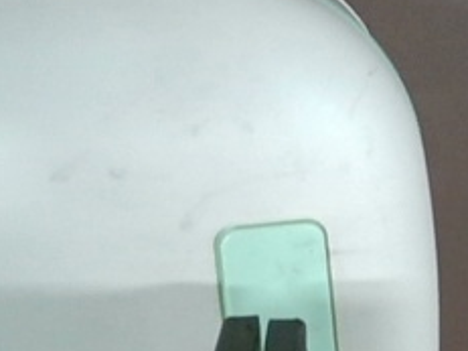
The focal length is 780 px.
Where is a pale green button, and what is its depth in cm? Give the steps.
Position in the image: (274, 264)
Edge pixels: (223, 316), (334, 305)
Size in pixels = √((334 − 223)² + (316 − 305)²) = 112 px
Actual size ≈ 2.6 cm
Depth = focal length × actual size ÷ size in pixels = 780 × 2.6 ÷ 112 = 18.1 cm
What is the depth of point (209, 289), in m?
0.18
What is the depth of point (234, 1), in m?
0.18
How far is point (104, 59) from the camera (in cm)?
17.5
